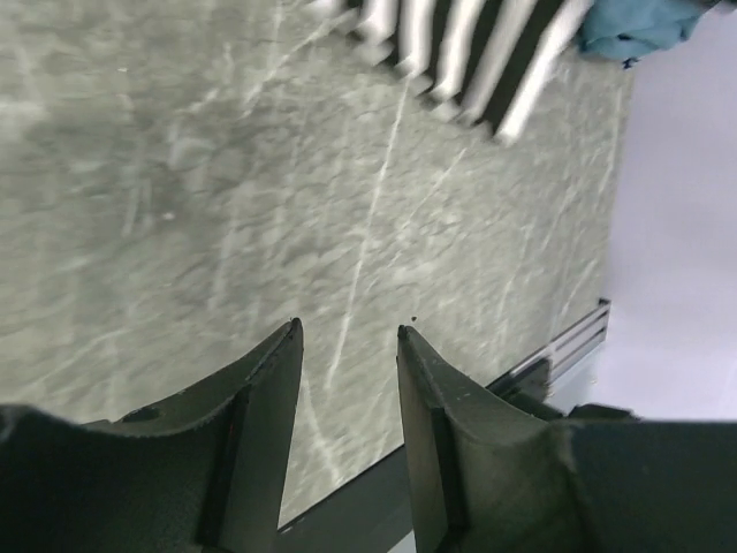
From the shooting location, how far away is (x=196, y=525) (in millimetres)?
67

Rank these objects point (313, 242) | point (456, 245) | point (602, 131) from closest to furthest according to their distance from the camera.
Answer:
point (313, 242) → point (456, 245) → point (602, 131)

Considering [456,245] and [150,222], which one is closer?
[150,222]

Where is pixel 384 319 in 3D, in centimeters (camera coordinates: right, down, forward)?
(1.4, 3.3, 36.6)

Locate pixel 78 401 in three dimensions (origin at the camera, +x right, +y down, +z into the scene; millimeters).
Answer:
(-147, 62, 228)

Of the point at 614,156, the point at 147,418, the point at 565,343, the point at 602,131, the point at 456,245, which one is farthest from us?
the point at 565,343

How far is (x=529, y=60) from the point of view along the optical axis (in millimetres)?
312

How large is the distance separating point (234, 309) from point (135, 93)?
12.6cm

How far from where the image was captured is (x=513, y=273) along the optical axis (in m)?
0.485

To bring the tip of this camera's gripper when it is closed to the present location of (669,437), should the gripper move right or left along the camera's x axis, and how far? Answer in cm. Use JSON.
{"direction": "right", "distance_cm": 2.8}

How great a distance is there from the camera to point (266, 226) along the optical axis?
0.273 m

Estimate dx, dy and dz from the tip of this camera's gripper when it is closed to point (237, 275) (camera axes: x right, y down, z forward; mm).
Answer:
(-71, -20, 120)

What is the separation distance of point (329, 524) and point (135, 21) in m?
0.382

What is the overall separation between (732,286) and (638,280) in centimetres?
11.0

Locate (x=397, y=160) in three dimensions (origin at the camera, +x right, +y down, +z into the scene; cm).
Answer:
(2.3, -8.7, 33.1)

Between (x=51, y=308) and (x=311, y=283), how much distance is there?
14.8cm

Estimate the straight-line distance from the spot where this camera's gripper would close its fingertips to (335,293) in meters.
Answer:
0.175

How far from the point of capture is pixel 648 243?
627 mm

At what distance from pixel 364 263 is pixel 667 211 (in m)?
0.488

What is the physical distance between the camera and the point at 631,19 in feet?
1.376

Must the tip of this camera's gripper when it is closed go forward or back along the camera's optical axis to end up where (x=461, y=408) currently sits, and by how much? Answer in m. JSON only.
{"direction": "back", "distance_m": 0.068}

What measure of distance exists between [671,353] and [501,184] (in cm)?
43.9

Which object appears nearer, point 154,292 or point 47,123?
point 47,123

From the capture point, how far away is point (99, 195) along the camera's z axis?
21.0 cm

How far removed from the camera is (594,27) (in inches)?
16.45

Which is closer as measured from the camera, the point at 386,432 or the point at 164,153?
the point at 164,153

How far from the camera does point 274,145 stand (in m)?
0.263
